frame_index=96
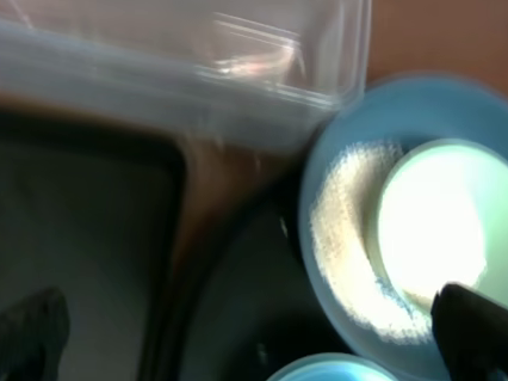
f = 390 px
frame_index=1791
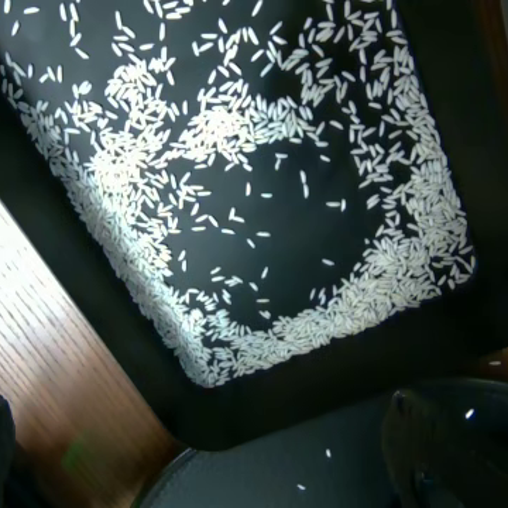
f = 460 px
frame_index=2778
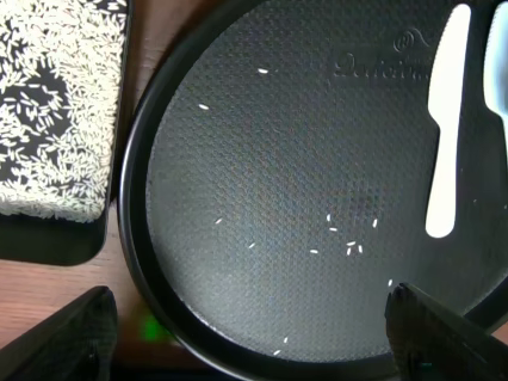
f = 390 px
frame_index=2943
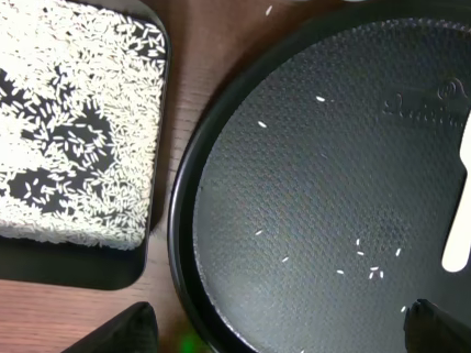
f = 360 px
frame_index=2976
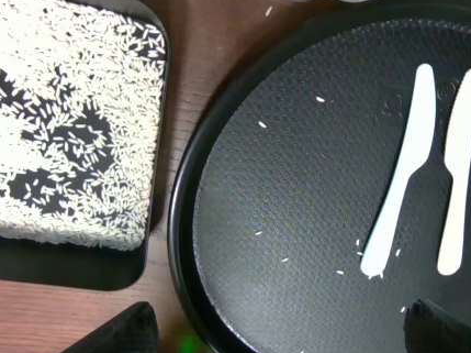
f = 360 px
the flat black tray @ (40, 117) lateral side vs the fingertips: left
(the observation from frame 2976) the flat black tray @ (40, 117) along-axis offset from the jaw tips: 16.0 cm
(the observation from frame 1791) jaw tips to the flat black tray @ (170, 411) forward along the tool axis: 11.0 cm
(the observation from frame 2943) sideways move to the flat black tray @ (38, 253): 17.7 cm to the left
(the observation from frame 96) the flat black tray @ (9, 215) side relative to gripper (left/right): left
